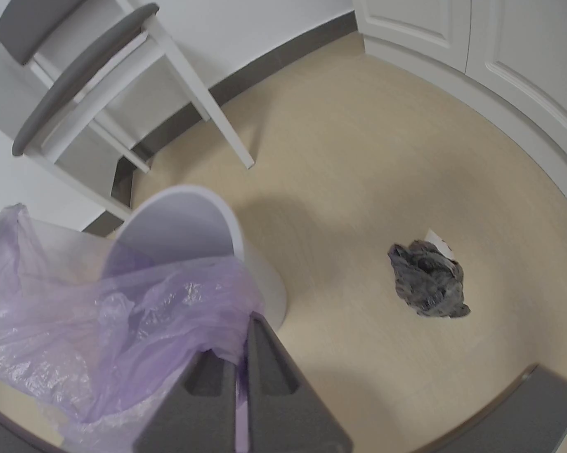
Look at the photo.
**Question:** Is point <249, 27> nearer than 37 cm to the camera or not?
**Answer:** no

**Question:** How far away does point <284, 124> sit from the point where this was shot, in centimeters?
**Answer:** Close to 59.0 cm.

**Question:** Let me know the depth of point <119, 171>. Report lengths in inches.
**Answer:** It's roughly 26.9 in from the lens.

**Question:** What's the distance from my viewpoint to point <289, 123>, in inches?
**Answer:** 23.0 in from the camera.

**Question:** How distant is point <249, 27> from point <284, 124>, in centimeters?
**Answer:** ~41.6 cm

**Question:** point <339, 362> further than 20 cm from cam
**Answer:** yes

